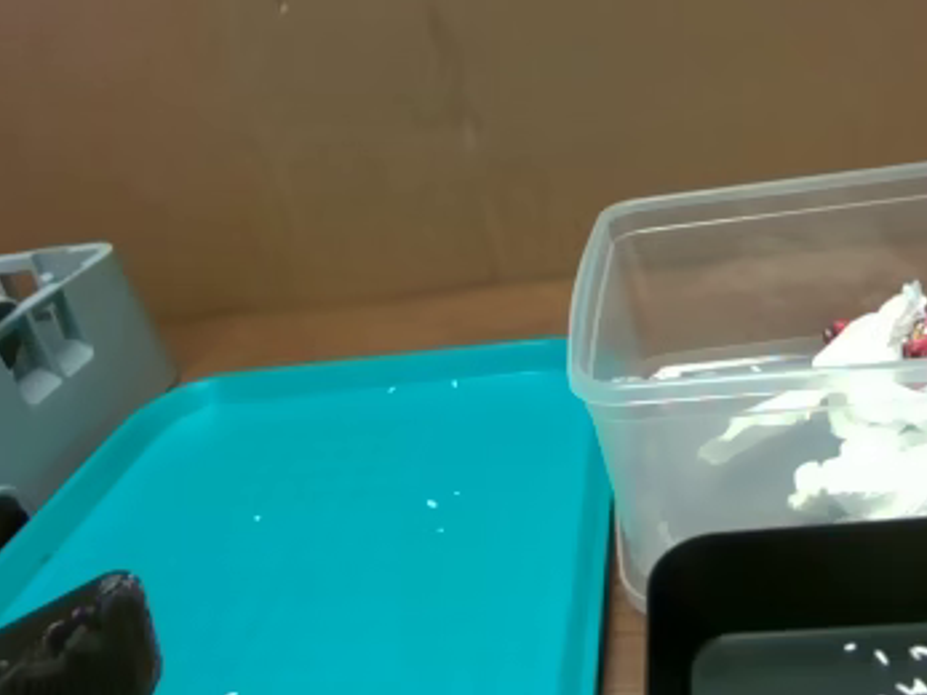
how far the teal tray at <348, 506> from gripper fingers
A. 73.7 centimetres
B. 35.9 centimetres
B. 35.9 centimetres
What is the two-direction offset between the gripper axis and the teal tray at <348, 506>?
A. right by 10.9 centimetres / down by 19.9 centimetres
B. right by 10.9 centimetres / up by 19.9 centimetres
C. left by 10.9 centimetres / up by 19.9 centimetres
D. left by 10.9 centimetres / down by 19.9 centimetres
D. left by 10.9 centimetres / down by 19.9 centimetres
